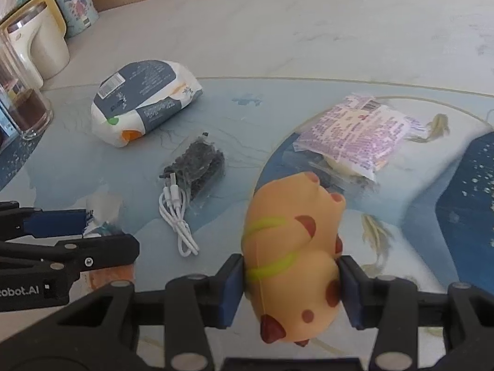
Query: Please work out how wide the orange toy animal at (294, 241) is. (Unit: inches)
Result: 1.5 inches
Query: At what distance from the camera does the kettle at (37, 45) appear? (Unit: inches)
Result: 18.0 inches
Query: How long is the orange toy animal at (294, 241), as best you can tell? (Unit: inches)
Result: 2.7 inches
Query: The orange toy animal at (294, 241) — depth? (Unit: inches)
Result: 5.2 inches
